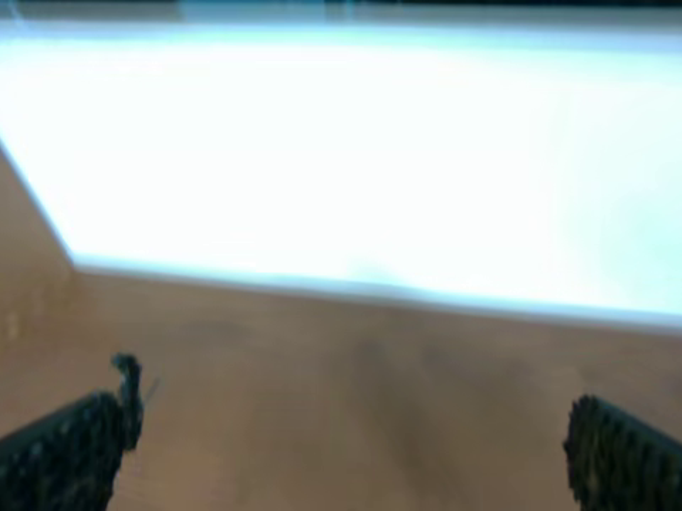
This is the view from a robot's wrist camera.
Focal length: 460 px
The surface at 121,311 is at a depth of seventy-one centimetres.
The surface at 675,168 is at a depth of forty-eight centimetres.
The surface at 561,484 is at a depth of forty-nine centimetres.
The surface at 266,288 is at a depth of seventy-three centimetres.
